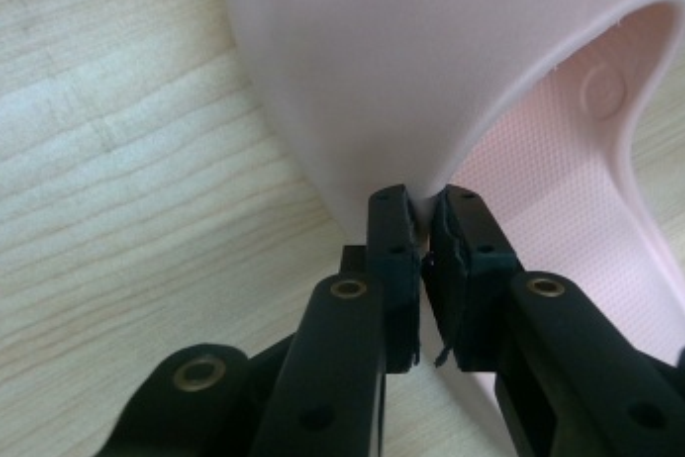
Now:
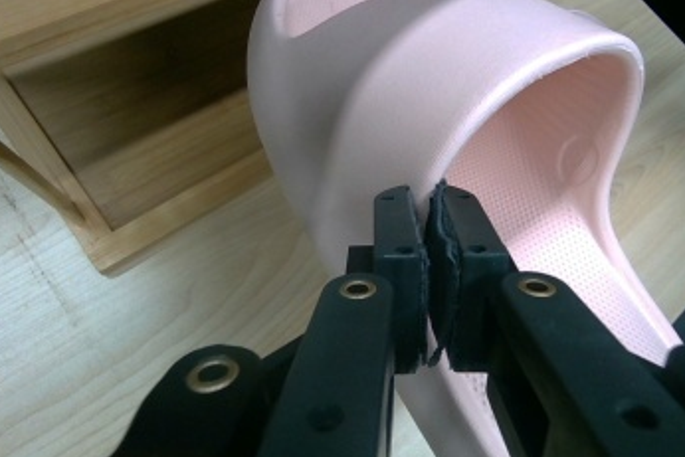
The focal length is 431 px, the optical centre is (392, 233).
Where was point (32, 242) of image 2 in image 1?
out of view
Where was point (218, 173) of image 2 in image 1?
out of view
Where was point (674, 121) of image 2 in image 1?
out of view
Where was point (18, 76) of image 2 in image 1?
out of view
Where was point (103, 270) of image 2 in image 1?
out of view
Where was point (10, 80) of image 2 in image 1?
out of view
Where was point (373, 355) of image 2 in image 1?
on the gripper
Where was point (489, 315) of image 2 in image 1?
on the gripper
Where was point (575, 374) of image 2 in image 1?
on the gripper
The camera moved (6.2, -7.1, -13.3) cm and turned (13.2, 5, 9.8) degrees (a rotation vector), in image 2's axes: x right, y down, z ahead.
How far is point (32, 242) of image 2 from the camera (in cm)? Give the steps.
Match in image 1: out of view, so can't triangulate
Depth by eye ~ 28.3 cm
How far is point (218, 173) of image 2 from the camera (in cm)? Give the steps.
Match in image 1: out of view, so can't triangulate
Depth by eye ~ 31.9 cm
